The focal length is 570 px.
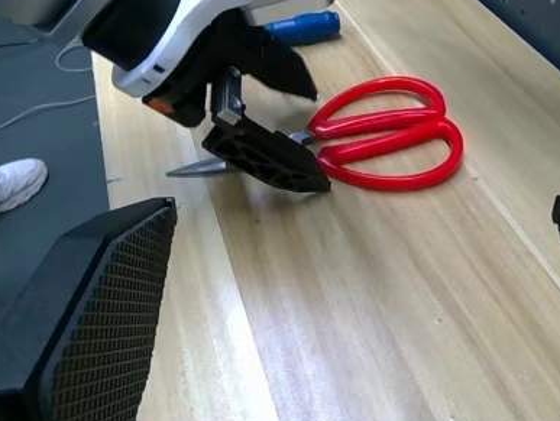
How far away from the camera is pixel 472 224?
0.31 m

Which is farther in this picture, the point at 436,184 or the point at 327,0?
the point at 436,184

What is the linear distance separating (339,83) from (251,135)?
136 mm

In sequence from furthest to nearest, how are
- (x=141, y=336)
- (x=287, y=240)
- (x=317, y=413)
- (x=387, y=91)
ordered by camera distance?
(x=387, y=91) → (x=287, y=240) → (x=317, y=413) → (x=141, y=336)

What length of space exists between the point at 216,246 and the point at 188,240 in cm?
1.7

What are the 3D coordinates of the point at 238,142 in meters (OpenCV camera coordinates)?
(-0.021, -0.035, 0.291)

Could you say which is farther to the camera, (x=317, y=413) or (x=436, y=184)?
(x=436, y=184)

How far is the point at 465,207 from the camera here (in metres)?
0.31

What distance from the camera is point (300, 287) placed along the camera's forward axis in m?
0.29

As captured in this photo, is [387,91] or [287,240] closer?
[287,240]

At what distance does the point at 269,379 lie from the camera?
26.5 centimetres

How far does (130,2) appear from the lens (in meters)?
0.26

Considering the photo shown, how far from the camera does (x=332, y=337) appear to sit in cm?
27.5

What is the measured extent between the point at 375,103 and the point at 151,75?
17.1cm

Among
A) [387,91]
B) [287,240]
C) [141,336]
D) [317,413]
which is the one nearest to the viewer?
[141,336]

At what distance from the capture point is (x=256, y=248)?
1.024 feet

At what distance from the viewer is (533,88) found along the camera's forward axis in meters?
0.38

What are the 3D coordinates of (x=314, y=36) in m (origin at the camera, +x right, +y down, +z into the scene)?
(0.027, -0.134, 0.425)

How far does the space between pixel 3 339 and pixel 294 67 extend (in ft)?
0.88

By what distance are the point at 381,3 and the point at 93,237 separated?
1.447ft

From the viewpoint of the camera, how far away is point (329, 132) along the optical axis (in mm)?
359

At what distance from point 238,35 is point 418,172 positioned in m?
0.14

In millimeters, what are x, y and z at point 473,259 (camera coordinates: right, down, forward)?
(101, 25, 292)
